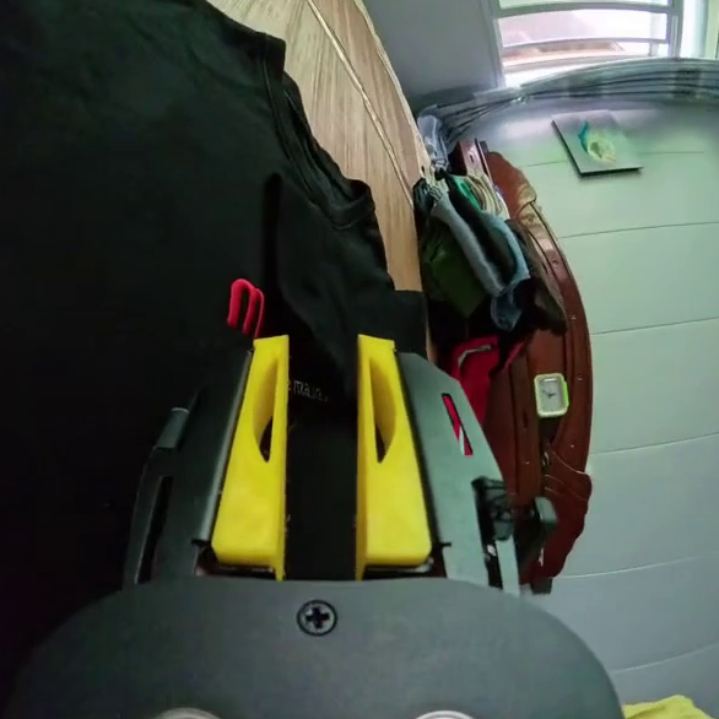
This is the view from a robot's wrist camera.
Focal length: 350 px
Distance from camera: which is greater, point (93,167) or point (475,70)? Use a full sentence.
Out of point (93,167) and point (475,70), the one further from the camera is point (475,70).
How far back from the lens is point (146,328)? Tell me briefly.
Point (146,328) is at a depth of 166 mm.
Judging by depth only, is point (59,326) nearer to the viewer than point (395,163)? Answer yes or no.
Yes
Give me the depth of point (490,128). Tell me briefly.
The camera depth at point (490,128) is 2755 mm.
